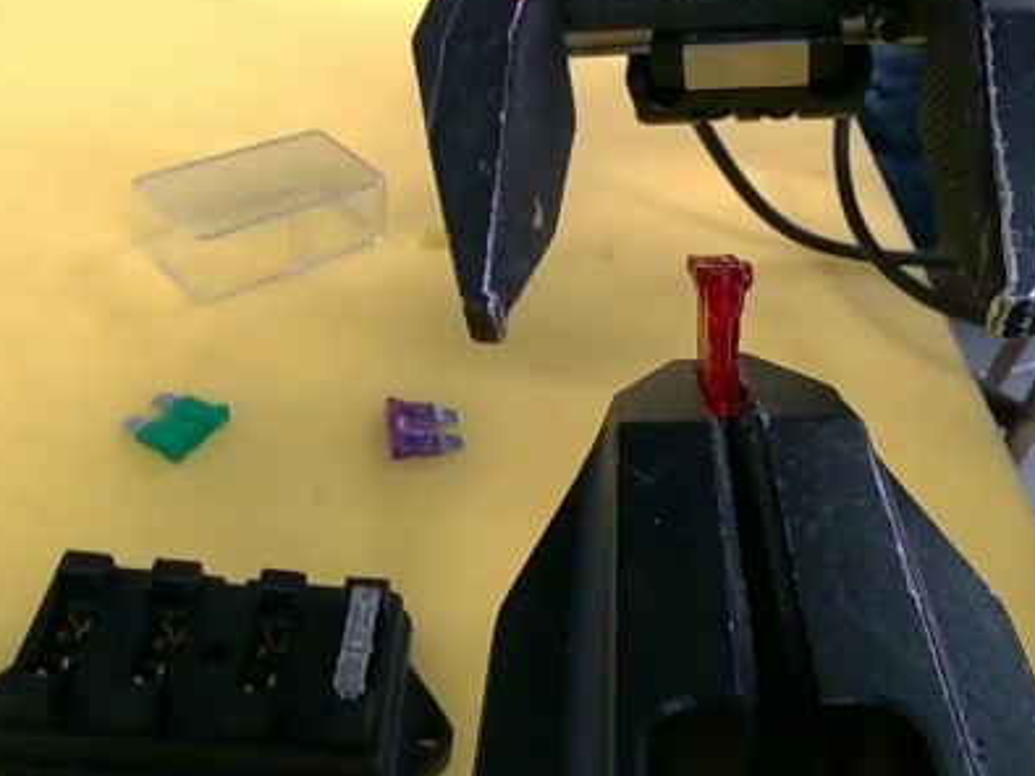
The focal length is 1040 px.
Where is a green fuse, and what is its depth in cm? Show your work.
Location: (182, 426)
Edge pixels: (149, 448), (204, 398)
Apparent size = √((204 − 149)² + (448 − 398)²) = 74 px
True size ≈ 1.7 cm
Distance = focal length × true size / apparent size = 1040 × 1.7 / 74 = 23.9 cm
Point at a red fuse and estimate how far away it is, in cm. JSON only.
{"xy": [714, 331], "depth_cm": 9.0}
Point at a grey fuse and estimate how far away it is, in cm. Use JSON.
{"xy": [357, 646], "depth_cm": 16.9}
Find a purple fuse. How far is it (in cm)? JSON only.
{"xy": [420, 431], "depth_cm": 25.1}
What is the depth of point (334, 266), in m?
0.304
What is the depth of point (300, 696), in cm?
16.4
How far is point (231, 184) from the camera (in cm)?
31.0
